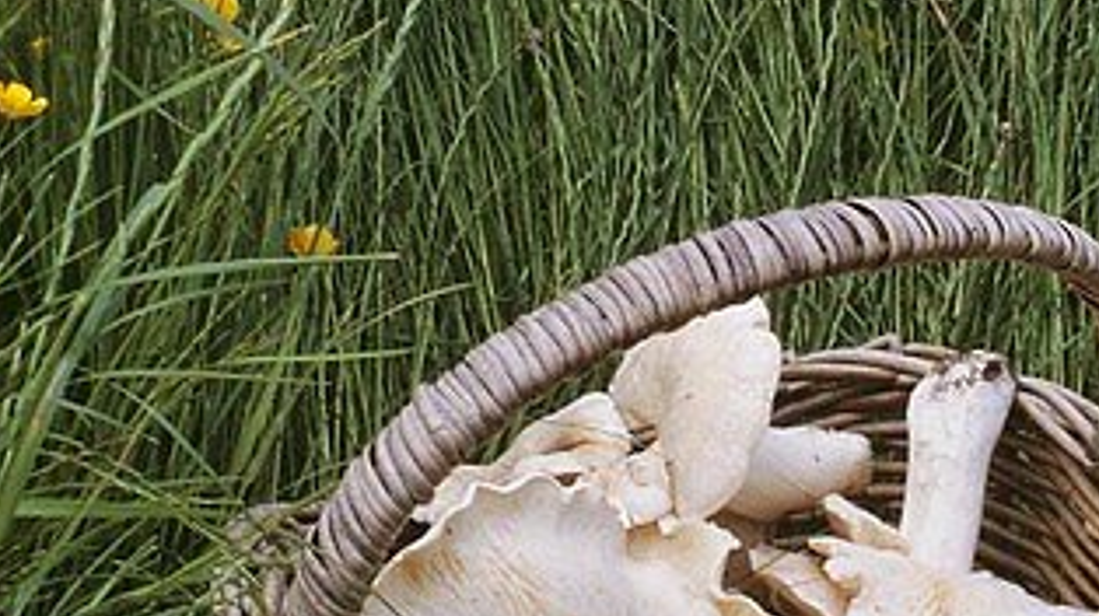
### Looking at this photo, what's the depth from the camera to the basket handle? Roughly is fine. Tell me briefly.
Depth: 0.81 m.

